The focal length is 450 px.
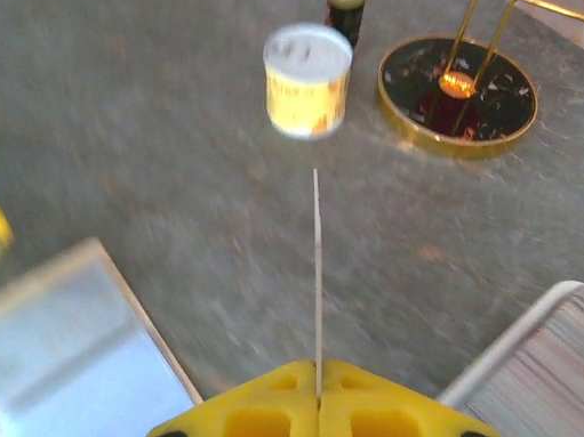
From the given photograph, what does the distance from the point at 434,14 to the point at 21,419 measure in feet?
1.789

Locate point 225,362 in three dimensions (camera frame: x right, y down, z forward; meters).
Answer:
(-0.044, 0.095, 0.300)

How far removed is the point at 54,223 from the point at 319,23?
342mm

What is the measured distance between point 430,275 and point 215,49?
0.319 metres

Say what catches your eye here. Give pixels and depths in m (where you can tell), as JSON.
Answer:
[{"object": "white tray", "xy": [512, 338], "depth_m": 0.265}, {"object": "thin card", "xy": [318, 266]}, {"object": "table", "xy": [124, 174], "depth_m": 0.383}]

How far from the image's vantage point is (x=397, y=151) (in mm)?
400

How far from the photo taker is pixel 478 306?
32.0 cm

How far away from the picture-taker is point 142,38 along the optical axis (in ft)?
1.575

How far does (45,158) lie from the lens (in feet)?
1.285

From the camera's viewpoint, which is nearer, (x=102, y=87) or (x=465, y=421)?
(x=465, y=421)

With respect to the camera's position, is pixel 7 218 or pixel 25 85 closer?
pixel 7 218

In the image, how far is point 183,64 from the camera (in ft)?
1.504

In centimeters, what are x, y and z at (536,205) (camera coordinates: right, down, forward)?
(21.0, -1.1, 36.9)

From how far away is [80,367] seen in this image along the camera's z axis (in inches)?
11.38

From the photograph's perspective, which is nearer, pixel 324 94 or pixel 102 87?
pixel 324 94

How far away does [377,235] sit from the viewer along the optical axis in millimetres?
352

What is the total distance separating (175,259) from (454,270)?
212mm

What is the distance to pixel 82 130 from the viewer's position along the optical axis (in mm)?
409
